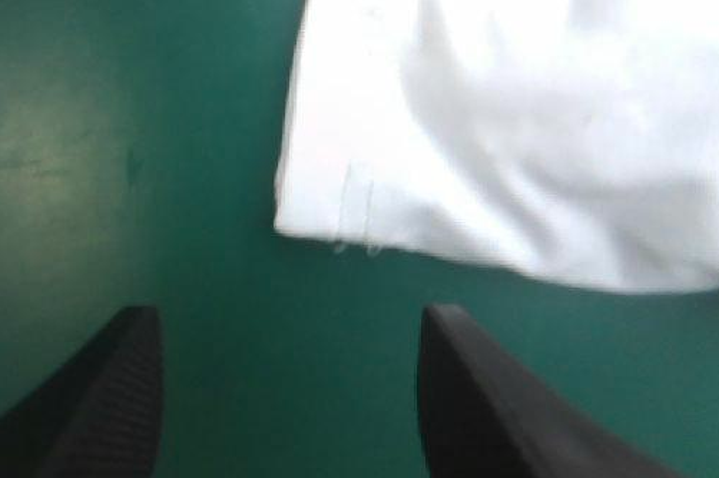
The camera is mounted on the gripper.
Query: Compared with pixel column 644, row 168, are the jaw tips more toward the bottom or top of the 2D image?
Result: bottom
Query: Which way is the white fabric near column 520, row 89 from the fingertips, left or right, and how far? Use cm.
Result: 5.0 centimeters to the right
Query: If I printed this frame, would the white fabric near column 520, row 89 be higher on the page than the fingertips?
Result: yes
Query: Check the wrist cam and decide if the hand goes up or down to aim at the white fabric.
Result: up
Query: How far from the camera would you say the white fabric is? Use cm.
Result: 15.7 centimeters
